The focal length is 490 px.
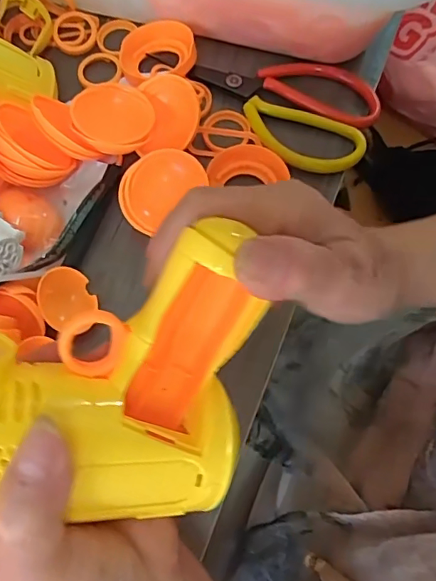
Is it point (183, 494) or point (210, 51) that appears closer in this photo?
point (183, 494)

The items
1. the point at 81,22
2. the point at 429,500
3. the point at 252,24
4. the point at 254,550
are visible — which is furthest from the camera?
the point at 81,22

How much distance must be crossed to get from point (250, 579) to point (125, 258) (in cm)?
22.4

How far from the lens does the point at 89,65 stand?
1.263 ft

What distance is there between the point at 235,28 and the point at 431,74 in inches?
12.05

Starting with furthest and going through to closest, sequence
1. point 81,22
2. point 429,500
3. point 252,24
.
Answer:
point 81,22, point 252,24, point 429,500

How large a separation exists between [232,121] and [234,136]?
0.017 meters

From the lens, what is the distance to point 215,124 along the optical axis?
0.366 metres

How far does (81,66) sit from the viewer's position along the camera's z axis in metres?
0.379

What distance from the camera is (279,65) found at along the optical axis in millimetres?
380

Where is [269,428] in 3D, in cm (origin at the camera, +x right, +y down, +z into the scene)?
(3.9, 10.6, 37.3)

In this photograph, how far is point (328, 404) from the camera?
34.3cm

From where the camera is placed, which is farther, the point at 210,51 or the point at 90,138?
the point at 210,51

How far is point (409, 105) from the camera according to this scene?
0.629 m

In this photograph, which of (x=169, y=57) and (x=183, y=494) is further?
(x=169, y=57)

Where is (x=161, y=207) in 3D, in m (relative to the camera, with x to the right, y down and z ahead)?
(-0.037, -0.054, 0.319)

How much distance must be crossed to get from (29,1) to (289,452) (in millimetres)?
385

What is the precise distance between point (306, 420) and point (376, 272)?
17.1 cm

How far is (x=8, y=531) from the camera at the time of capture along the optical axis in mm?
135

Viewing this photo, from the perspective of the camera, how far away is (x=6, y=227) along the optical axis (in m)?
0.292

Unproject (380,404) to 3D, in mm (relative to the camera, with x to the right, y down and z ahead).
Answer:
(100, 71, 306)

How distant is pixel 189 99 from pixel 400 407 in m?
0.242

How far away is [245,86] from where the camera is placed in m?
0.370
